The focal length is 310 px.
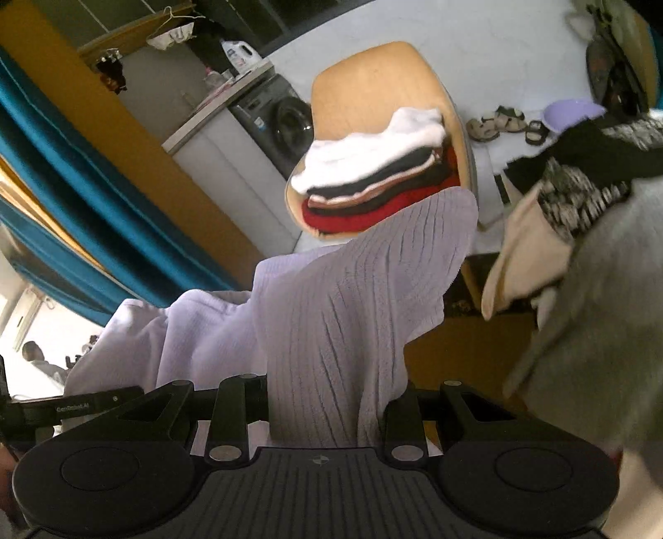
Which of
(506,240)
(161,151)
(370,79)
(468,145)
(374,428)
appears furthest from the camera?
(161,151)

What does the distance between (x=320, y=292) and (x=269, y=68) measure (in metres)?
2.28

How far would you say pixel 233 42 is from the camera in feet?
5.46

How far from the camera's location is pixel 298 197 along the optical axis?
0.88 metres

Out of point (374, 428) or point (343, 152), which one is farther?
point (343, 152)

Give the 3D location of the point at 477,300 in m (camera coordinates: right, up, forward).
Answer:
(0.553, -0.025, 0.976)

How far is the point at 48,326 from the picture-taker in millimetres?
2871

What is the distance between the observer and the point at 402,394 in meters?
0.09

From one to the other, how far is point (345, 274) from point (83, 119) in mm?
1279

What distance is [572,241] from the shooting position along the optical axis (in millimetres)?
312

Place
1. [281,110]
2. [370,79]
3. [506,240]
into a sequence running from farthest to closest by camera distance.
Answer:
[281,110] → [370,79] → [506,240]

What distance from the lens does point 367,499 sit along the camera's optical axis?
0.04m

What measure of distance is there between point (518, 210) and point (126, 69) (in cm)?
216.7

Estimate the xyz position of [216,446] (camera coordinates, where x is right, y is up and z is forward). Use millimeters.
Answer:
(-22, -33, 60)

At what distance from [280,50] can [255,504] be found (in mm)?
2369

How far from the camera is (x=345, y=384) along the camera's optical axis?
87 millimetres

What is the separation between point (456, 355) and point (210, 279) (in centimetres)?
91.9

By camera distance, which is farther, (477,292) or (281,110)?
(281,110)

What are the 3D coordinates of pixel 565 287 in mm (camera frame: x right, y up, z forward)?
(277, 6, 266)

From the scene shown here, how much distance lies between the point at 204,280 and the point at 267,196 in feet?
2.46

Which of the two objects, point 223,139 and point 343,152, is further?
point 223,139

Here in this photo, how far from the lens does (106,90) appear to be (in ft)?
2.86

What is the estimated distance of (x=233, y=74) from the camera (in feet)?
6.27
